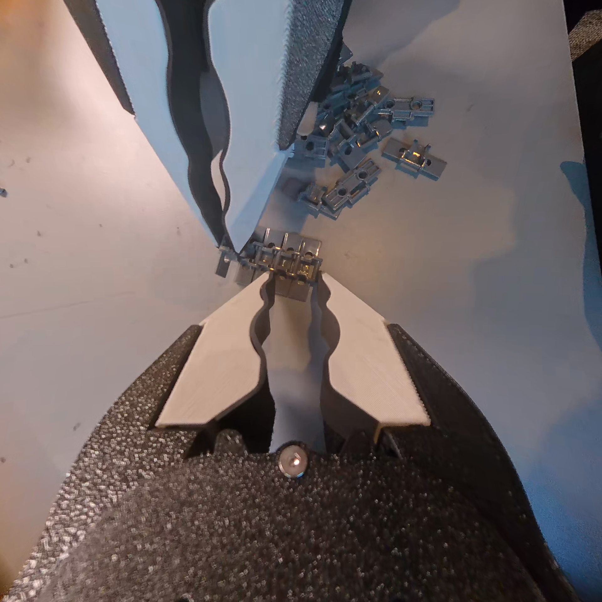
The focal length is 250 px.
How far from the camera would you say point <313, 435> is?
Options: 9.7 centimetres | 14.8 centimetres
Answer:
14.8 centimetres
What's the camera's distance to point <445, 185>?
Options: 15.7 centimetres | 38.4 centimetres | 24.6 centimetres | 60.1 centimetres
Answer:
15.7 centimetres
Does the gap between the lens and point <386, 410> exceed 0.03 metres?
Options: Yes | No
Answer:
Yes
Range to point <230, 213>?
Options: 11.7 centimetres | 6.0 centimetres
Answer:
11.7 centimetres
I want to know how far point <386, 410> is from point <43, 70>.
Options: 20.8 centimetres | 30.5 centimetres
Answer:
30.5 centimetres
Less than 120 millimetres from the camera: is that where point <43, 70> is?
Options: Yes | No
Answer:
No
